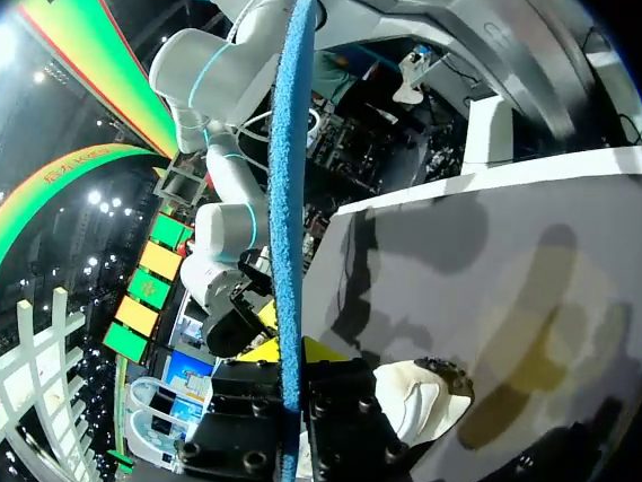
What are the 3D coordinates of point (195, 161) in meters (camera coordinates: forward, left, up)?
(2.046, 1.224, 0.800)

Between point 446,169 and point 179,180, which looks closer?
point 446,169

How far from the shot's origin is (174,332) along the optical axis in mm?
5212

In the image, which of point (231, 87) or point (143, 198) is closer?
point (231, 87)

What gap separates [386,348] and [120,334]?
7.38 meters

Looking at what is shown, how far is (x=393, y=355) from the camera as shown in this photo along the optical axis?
0.35 m

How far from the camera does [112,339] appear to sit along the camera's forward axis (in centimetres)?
430.9

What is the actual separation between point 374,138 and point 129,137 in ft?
16.19

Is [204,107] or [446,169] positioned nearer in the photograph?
[204,107]

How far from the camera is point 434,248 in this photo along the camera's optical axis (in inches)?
14.93

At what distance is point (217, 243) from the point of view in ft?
1.33

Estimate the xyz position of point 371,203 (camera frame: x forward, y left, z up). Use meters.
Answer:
(0.720, -0.157, 0.115)

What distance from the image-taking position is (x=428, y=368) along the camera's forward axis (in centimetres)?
20.4

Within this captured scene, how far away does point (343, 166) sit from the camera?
2.56 metres

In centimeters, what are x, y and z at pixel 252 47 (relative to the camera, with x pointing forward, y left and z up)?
(24.5, 9.0, 27.5)

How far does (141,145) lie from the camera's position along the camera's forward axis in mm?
3885

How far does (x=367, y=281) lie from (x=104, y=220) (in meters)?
6.25

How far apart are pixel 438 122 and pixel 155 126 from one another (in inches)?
206.32

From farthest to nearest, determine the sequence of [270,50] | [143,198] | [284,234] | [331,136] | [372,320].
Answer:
1. [143,198]
2. [331,136]
3. [372,320]
4. [270,50]
5. [284,234]

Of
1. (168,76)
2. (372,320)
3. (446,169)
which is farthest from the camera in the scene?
(446,169)

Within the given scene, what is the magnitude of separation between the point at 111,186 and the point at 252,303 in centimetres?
584.5

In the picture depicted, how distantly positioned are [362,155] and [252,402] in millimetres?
2802

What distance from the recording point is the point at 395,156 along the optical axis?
2.53m
